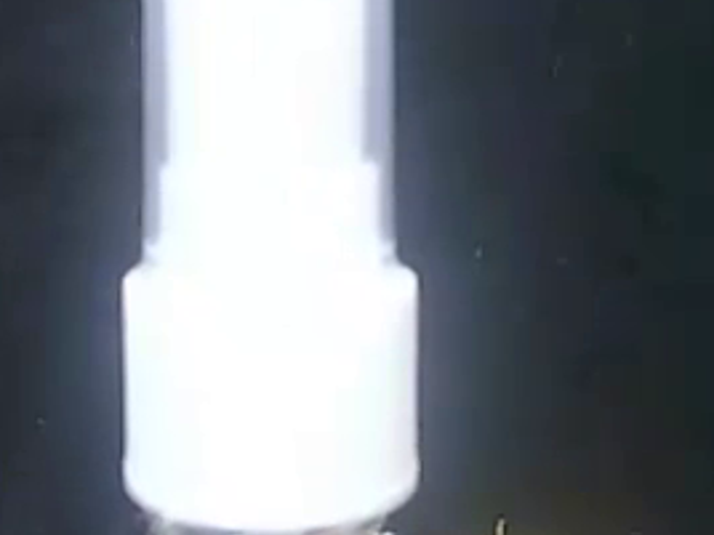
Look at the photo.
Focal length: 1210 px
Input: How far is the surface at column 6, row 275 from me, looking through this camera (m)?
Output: 0.227
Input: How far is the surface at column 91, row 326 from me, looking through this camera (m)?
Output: 0.225
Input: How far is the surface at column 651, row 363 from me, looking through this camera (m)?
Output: 0.247
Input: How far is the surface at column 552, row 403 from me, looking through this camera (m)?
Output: 0.237
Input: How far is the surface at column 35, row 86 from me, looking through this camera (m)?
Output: 0.255
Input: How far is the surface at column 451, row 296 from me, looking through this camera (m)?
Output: 0.247
